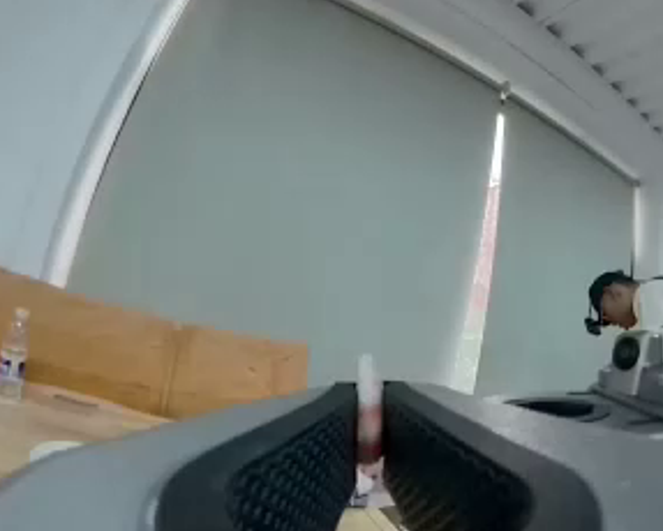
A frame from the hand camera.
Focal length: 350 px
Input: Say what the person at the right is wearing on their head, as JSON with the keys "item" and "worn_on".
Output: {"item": "dark cap", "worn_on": "head"}
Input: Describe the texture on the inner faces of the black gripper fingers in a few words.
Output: a grid of small raised bumps
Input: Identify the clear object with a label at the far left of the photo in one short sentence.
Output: It is a clear plastic bottle.
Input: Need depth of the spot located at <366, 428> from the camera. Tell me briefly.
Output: 0.3 ft from the camera.
